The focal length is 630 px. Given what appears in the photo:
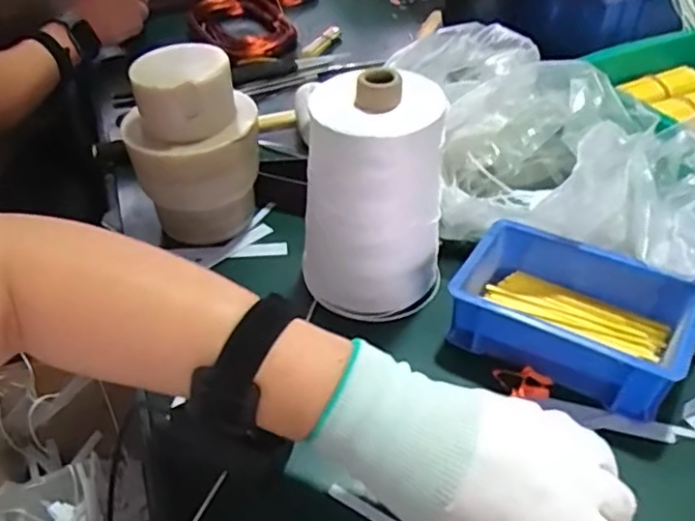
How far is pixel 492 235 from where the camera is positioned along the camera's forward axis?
48.4 centimetres

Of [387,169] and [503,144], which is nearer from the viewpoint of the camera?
[387,169]

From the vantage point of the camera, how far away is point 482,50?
26.05 inches

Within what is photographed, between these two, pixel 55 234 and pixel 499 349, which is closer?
pixel 55 234

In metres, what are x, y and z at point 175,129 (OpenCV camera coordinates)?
(-0.138, -0.105, 0.494)

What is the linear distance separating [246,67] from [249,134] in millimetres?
328

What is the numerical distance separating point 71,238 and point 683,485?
37.7cm

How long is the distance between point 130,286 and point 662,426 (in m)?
0.341

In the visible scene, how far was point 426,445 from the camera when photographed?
0.301 metres

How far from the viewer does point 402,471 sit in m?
0.300

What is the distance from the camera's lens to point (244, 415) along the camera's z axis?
1.035 ft

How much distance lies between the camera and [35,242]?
0.307 meters

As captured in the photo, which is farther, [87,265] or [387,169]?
[387,169]

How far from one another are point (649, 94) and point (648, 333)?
0.305 meters

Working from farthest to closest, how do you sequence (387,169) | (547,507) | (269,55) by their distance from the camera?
(269,55) > (387,169) > (547,507)

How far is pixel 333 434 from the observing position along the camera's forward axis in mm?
307

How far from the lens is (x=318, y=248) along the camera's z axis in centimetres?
48.1

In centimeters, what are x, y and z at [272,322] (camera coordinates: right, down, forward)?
(-4.0, 3.2, 32.3)

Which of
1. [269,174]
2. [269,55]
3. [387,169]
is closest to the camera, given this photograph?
[387,169]

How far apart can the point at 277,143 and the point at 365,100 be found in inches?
11.08

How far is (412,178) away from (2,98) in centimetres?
53.4

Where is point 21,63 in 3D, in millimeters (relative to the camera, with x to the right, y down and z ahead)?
(-407, -246, 752)

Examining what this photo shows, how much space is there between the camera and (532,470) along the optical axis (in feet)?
0.982
